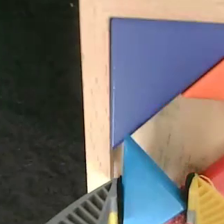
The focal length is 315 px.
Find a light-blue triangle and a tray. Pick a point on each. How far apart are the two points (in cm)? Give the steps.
Light-blue triangle: at (143, 210), depth ≈ 12.3 cm
Tray: at (94, 82), depth ≈ 11.2 cm
Offset in the image plane ≈ 5.1 cm
Depth offset = 12.3 − 11.2 = 1.1 cm
Total distance = √(offset in the image plane² + depth offset²) = √(5.1² + 1.1²) = 5.2 cm
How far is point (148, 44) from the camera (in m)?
0.107
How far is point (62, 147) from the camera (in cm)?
12.8
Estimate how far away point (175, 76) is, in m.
0.110
